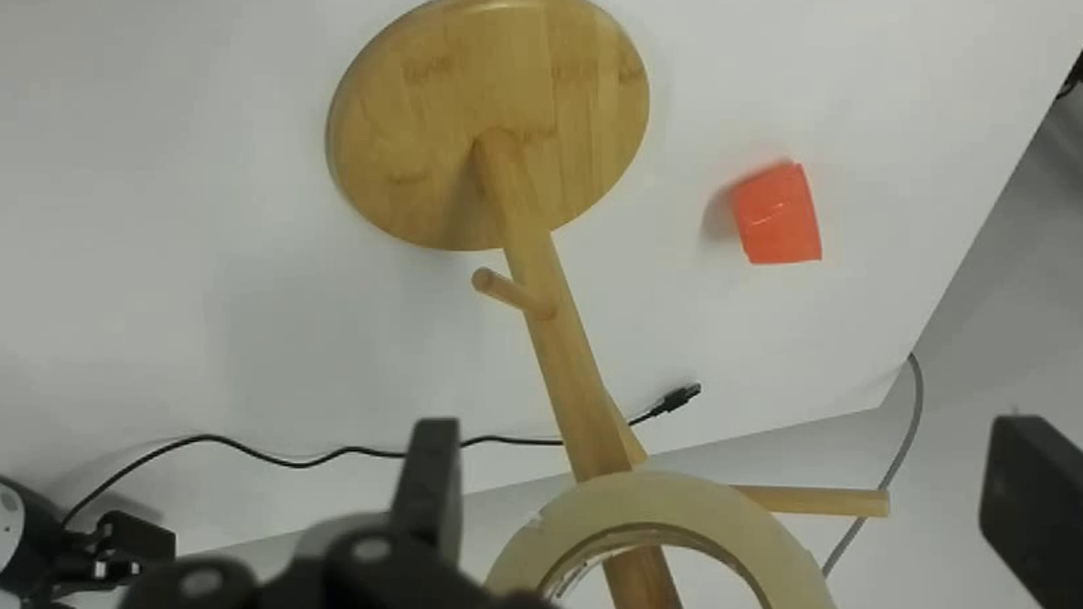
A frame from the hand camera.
Would tapping the orange-red cup from the right move it closer to the middle of the image? Return JSON. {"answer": "yes"}
Does the orange-red cup lie within pixel columns width / 2 to width? Return JSON. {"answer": "yes"}
